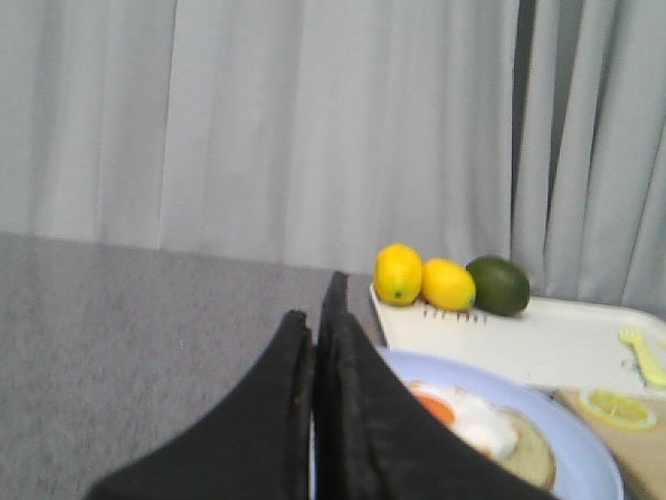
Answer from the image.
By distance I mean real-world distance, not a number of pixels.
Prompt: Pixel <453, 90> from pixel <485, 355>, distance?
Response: 384 millimeters

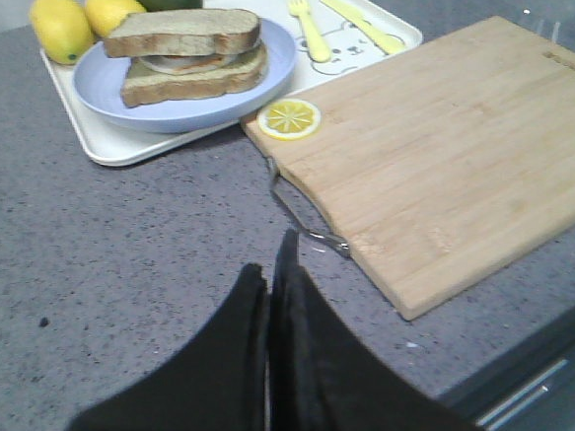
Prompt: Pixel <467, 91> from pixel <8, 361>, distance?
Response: 425 millimeters

